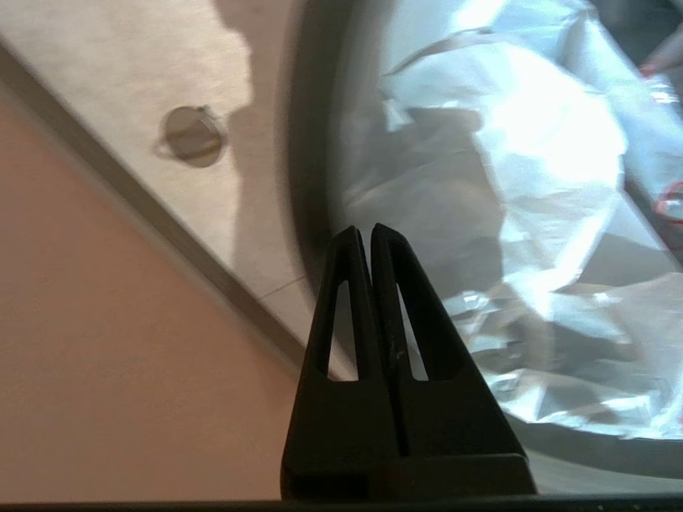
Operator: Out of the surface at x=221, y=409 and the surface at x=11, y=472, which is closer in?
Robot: the surface at x=11, y=472
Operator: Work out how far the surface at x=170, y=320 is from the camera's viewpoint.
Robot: 0.430 meters
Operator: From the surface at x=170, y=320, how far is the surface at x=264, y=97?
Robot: 0.223 meters
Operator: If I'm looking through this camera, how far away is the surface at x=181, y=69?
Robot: 0.396 meters
